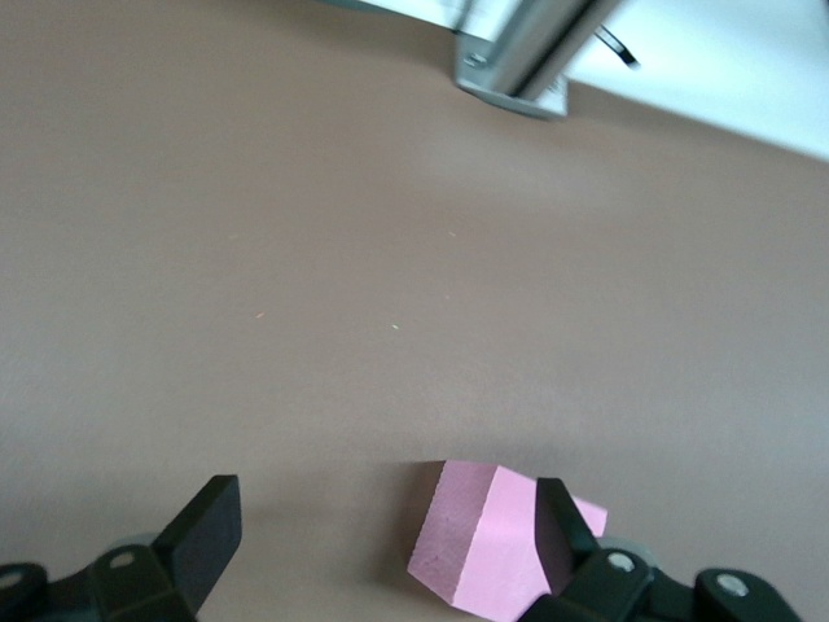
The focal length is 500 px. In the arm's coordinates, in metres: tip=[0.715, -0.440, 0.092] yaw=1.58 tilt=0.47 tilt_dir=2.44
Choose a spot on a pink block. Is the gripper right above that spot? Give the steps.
Pink block: at (476, 557)
Going straight down, the gripper lands at: (338, 488)
Offset right in the image ≈ 0.049 m
Offset up in the image ≈ -0.026 m
Image right, in the arm's axes = (cos(yaw), sin(yaw)) = (cos(1.58), sin(1.58)) = (-0.009, 1.000)
Image up, in the arm's axes = (-sin(yaw), cos(yaw)) = (-1.000, -0.009)
Move = offset right × image right + offset up × image up = 0.049 × (-0.009, 1.000) + (-0.026) × (-1.000, -0.009) = (0.026, 0.049) m
Target = tip + move = (0.715, -0.440) + (0.026, 0.049) = (0.741, -0.391) m
Distance to move = √(0.026² + 0.049²) = 0.055 m
Lined up (within 0.02 m)? 0.055 ≥ 0.02, so no
